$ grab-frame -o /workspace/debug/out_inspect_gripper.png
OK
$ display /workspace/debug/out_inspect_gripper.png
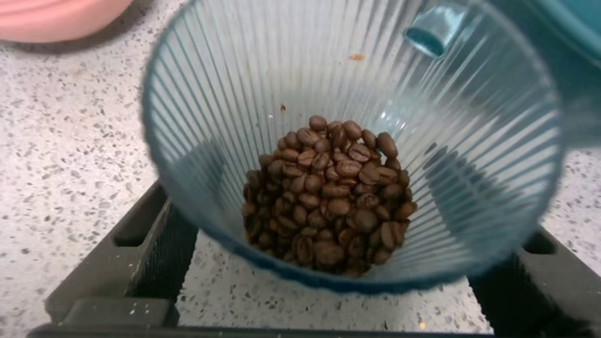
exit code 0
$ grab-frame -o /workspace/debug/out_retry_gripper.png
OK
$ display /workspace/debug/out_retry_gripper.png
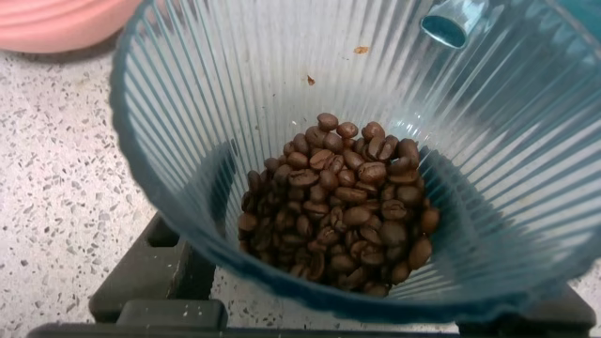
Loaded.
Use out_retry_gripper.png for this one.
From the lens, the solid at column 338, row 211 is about 109 mm away.
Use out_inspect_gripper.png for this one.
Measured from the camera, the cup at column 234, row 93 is 136 mm away.
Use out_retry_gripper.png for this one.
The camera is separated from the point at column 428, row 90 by 138 mm.
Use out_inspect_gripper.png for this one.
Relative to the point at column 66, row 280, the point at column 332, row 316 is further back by 66 mm.
